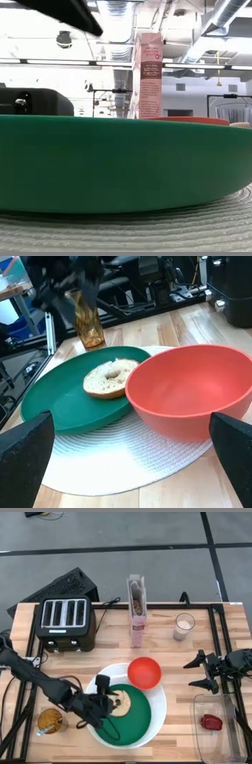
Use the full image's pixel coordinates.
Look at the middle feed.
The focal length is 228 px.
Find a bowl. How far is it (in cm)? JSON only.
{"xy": [194, 389], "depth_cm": 32.8}
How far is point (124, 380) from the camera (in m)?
0.39
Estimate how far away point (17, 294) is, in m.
2.27
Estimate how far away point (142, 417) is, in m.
0.26
